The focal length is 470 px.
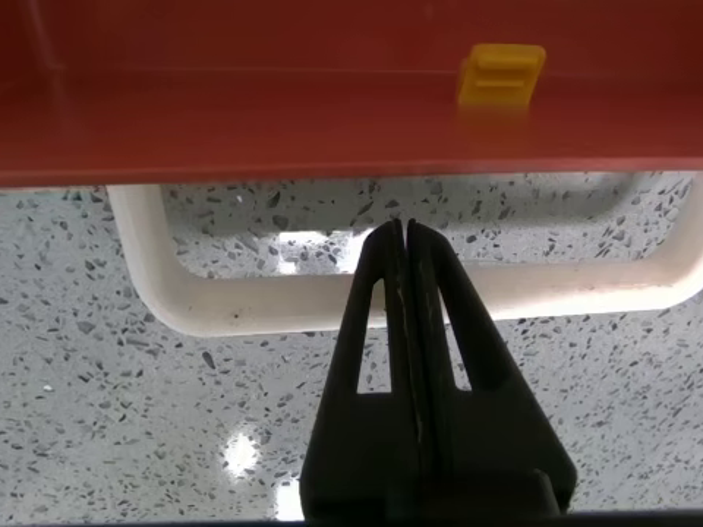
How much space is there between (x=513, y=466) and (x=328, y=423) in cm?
2.6

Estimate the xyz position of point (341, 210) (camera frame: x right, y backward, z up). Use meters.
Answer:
(-0.003, -0.140, 0.016)

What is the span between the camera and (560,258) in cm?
15.9

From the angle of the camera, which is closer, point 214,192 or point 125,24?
point 125,24

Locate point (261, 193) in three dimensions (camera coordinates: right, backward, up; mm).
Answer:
(-25, -134, 20)

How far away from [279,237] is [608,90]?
0.10 metres

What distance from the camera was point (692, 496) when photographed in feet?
0.82

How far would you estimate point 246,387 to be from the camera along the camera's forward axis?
16.8cm

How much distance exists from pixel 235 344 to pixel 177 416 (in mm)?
38

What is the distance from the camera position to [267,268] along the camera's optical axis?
146 millimetres

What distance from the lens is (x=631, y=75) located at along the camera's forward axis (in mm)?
123

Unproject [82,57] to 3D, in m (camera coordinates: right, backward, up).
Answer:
(-0.061, -0.109, 0.047)

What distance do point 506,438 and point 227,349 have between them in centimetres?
11.2

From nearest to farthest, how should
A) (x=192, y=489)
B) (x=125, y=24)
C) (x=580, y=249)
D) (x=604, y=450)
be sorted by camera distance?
(x=125, y=24)
(x=580, y=249)
(x=192, y=489)
(x=604, y=450)

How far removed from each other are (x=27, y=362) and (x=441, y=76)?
0.15 m

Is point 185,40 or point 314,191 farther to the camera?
point 314,191

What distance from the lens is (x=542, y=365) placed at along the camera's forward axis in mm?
183

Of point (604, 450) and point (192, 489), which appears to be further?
point (604, 450)

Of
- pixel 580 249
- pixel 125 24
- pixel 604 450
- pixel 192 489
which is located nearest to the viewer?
pixel 125 24

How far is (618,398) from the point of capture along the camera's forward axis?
0.655 ft

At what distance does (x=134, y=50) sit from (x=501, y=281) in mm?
106

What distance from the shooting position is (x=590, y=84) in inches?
4.68

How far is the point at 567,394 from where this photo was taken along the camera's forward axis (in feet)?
0.63
